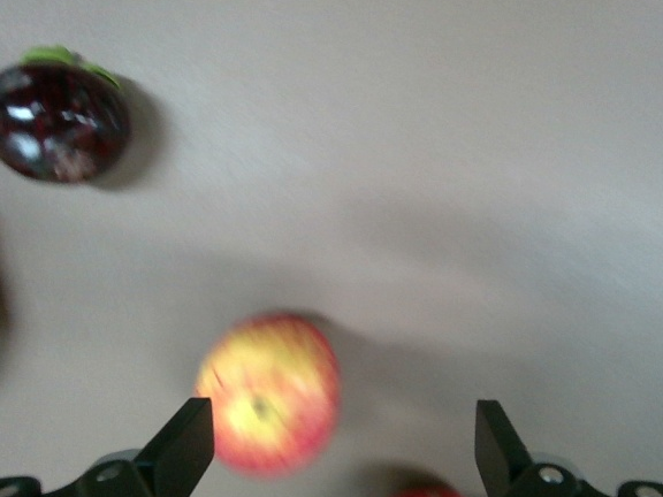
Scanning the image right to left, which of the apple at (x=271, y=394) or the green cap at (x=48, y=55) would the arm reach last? The green cap
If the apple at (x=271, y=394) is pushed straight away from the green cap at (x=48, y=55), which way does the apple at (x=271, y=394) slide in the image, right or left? Right
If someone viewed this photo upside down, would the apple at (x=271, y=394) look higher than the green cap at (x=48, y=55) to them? Yes
